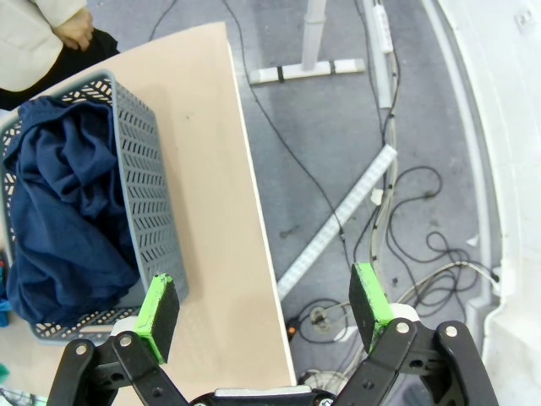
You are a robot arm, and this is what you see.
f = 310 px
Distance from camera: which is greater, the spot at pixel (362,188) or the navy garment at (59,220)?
the spot at pixel (362,188)
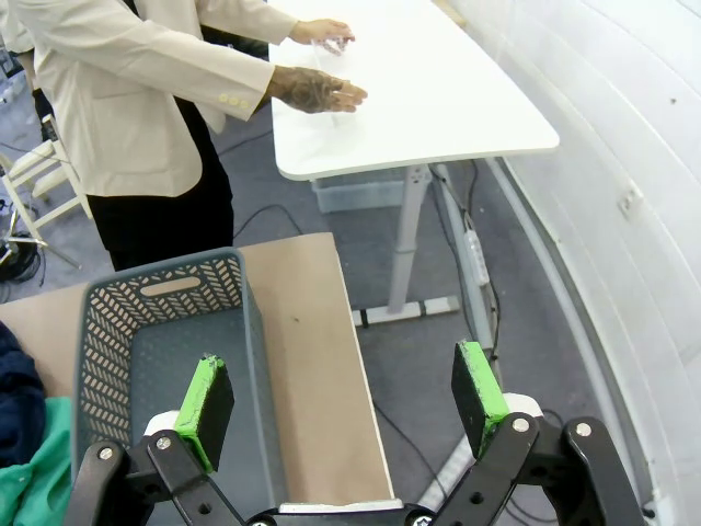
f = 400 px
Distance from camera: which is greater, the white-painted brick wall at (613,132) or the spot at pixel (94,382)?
the white-painted brick wall at (613,132)
